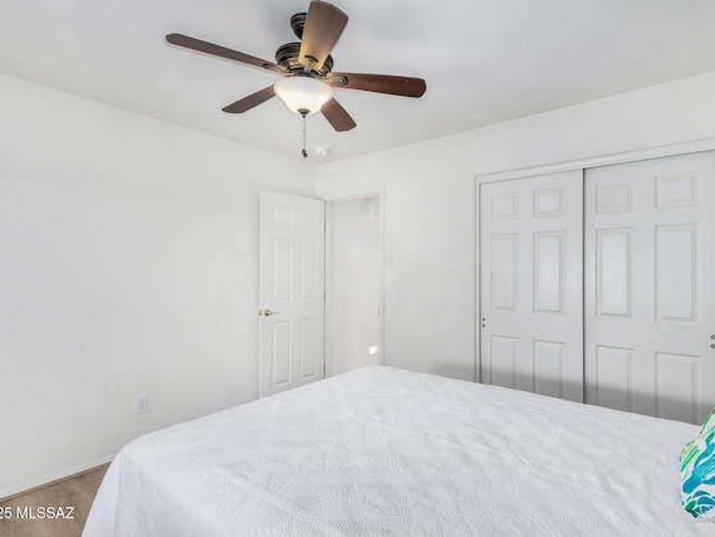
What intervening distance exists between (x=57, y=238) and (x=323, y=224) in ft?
7.26

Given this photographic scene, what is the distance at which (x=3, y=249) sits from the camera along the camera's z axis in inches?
91.1

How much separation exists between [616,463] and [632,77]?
2.10m

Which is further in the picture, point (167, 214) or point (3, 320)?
point (167, 214)

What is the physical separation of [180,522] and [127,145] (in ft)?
8.31

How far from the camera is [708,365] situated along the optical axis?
224 cm

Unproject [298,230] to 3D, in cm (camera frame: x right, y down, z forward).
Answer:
(-56, -36, 384)

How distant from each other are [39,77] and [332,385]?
7.94 feet

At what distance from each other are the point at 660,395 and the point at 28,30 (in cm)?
387

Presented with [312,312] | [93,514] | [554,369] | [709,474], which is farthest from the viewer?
[312,312]

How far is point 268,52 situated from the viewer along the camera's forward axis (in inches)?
79.4

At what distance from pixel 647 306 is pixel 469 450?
5.83 feet

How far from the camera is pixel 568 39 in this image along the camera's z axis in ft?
6.18

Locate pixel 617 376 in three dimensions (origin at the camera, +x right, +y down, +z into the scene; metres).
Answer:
(1.67, 0.69, 2.53)

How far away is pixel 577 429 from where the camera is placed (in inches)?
62.5

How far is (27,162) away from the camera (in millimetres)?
2400

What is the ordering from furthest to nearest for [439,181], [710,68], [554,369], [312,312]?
[312,312] > [439,181] > [554,369] > [710,68]

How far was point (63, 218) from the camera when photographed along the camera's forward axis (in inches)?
99.5

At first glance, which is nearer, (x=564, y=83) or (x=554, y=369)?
(x=564, y=83)

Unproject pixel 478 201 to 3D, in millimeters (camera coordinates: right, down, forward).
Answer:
(943, -519, 3104)

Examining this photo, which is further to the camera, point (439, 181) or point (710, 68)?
point (439, 181)

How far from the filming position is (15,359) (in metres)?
2.36

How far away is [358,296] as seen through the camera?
449 centimetres
